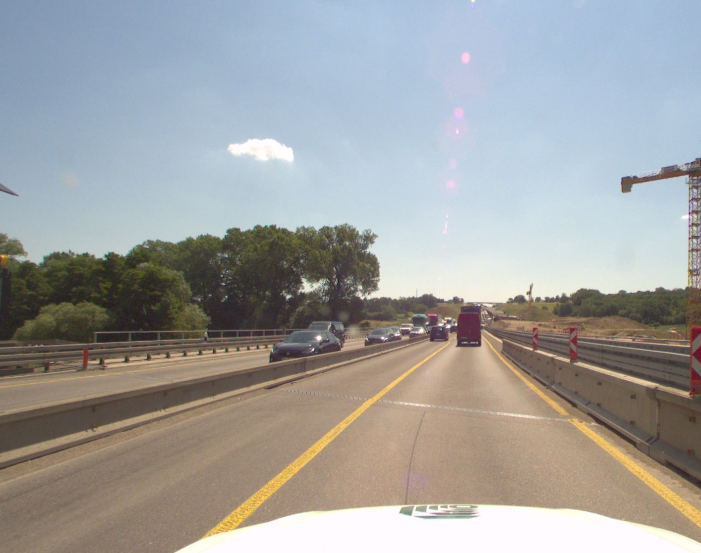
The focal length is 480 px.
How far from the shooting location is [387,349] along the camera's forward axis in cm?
2823

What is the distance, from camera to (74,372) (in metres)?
17.5

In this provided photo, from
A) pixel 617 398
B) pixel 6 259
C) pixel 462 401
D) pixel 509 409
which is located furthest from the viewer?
pixel 6 259

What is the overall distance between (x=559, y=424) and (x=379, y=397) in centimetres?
439

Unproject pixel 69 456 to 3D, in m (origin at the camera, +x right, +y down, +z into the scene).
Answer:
(-3.22, 2.12, 6.13)

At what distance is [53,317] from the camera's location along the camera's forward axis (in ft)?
268

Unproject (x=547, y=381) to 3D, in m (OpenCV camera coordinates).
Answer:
(4.97, 2.59, 11.23)

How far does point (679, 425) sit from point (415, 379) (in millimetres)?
9462

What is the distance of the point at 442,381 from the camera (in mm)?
13080

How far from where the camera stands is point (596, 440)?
5.67 meters

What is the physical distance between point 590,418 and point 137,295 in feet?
280

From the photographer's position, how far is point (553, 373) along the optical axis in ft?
35.4

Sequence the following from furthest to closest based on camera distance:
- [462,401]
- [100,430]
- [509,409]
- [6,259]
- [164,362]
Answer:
[164,362], [6,259], [462,401], [509,409], [100,430]

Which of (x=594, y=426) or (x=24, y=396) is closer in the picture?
(x=594, y=426)

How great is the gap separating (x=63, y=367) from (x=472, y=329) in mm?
25934

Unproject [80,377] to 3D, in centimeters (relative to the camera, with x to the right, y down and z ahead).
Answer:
(-799, 314, 1605)

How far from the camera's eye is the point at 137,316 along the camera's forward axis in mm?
83533

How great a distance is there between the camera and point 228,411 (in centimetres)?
877

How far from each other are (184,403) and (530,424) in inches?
234

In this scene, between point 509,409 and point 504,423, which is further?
point 509,409

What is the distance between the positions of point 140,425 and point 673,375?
316 inches

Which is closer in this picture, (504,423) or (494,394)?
(504,423)

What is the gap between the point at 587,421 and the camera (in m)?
6.99
